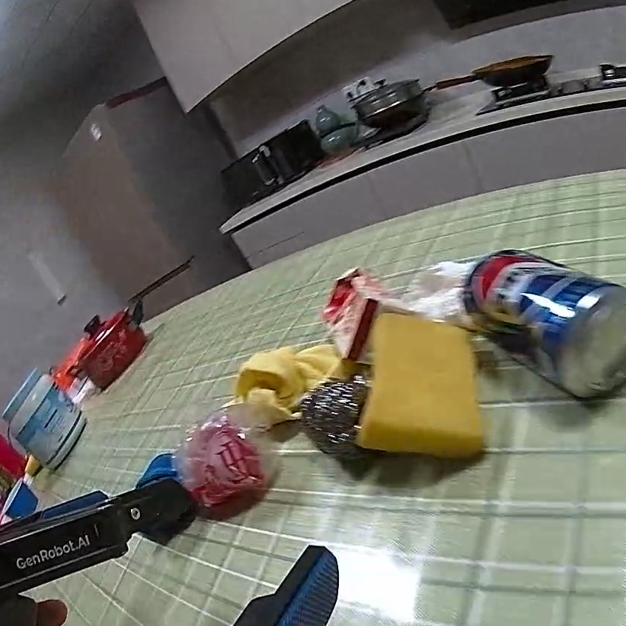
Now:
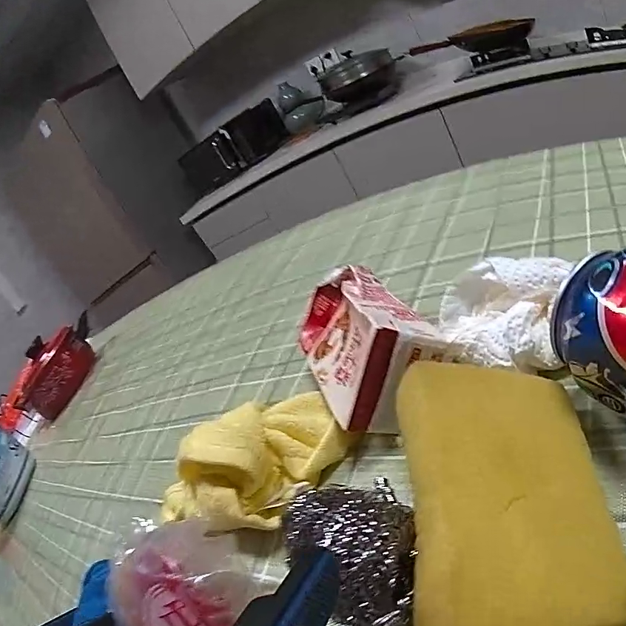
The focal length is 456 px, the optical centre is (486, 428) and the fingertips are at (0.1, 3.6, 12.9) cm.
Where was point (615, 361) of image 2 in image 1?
[482, 309]
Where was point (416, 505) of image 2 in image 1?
[369, 377]
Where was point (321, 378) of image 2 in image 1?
[335, 335]
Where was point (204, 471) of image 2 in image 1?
[256, 378]
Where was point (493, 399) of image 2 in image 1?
[422, 333]
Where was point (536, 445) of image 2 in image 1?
[440, 355]
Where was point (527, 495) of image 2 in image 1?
[429, 376]
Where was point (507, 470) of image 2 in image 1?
[421, 365]
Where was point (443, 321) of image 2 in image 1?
[410, 300]
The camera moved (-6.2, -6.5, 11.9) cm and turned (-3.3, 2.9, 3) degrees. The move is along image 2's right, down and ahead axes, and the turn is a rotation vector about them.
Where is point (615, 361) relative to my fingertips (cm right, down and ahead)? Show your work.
In image 1: (482, 309)
Lens distortion: small
Corrected for the turn = (482, 309) rotated by (3.3, -2.9, -3) degrees = (452, 281)
Shift in x = 452 - 615 = -163 px
Pixels from centre = 452 - 486 = -34 px
Depth = (focal length * move right - pixels from centre * move ahead) / shift = (456 * (-6.2) - (-34) * 11.9) / (-163) = (-2827.2 - (-404.6)) / (-163) = -2422.6 / (-163) = 14.9 cm
Right of the camera: about 4.3 cm
Down from the camera: about -2.3 cm
Offset = (right, down, depth) - fingertips = (4.3, -2.3, 14.9) - (0.1, 3.6, 12.9) = (4.2, -5.9, 2.0) cm
Between the fingers? no
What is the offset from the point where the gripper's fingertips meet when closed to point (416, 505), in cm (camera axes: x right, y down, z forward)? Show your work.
In image 1: (369, 377)
Lens distortion: small
Corrected for the turn = (369, 377) rotated by (3.3, -2.9, -3) degrees = (340, 356)
Shift in y = 356 - 505 = -149 px
Pixels from centre = 356 - 428 = -72 px
Depth = (focal length * move down - pixels from centre * move ahead) / shift = (456 * (-6.5) - (-72) * 11.9) / (-149) = (-2964 - (-856.8)) / (-149) = -2107.2 / (-149) = 14.1 cm
Right of the camera = (x - centre x) * depth / focal length = (416 - 486) * 14.1 / 456 = -2.2 cm
Down from the camera = (y - centre y) * depth / focal length = (505 - 428) * 14.1 / 456 = 2.4 cm
Offset = (right, down, depth) - fingertips = (-2.2, 2.4, 14.1) - (0.1, 3.6, 12.9) = (-2.3, -1.2, 1.2) cm
Between the fingers? maybe
